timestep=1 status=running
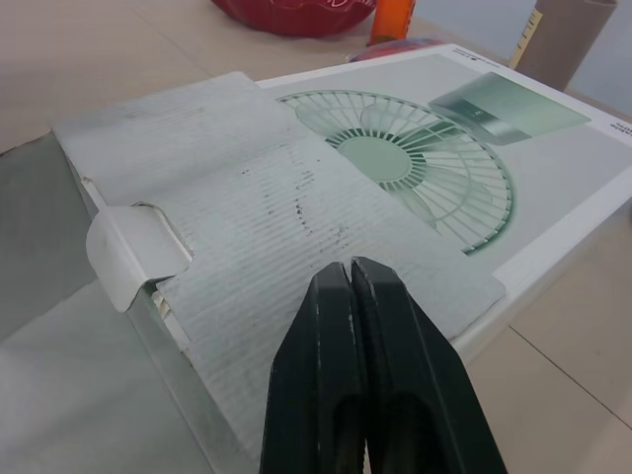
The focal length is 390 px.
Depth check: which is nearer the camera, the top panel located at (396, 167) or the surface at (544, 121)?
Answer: top panel located at (396, 167)
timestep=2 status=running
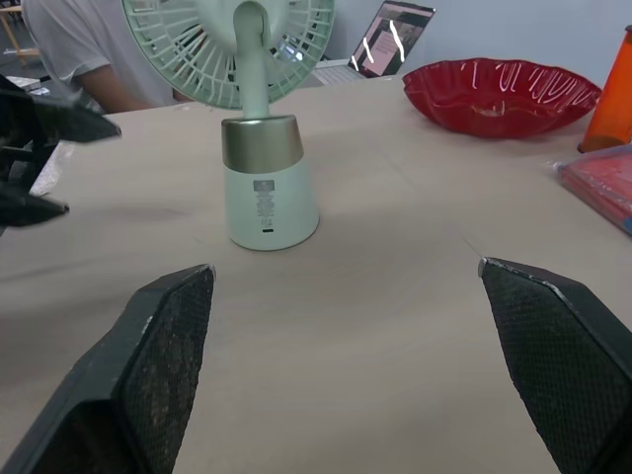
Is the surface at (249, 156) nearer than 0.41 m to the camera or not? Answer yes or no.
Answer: Yes
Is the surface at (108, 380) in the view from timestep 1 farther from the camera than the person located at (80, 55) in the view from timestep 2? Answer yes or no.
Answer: No
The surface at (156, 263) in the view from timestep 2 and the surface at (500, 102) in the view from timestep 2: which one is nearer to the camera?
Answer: surface at (156, 263) in the view from timestep 2
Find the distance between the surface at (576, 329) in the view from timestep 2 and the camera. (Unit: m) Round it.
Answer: 0.06
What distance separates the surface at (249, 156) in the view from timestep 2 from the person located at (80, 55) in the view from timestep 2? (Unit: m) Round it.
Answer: 0.93
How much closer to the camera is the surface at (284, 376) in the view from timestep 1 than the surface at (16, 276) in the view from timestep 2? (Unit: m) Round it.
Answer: 0.24
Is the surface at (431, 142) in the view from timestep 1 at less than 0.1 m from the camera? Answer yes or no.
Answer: No
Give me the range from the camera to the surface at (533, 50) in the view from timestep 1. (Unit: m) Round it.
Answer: 0.43
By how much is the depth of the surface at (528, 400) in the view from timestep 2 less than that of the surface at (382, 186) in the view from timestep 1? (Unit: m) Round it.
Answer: 0.07
